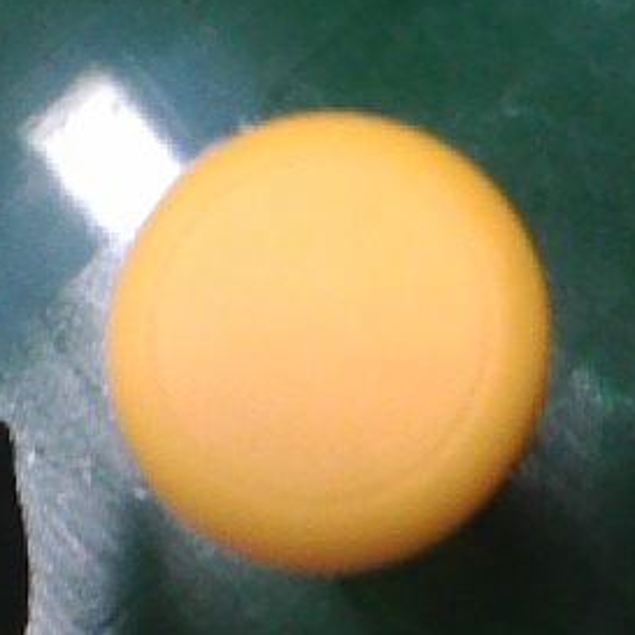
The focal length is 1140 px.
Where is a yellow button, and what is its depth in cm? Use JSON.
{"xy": [331, 340], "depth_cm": 9.5}
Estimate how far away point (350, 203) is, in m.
0.099
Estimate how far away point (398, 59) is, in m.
0.178
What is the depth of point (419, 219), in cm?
9.8
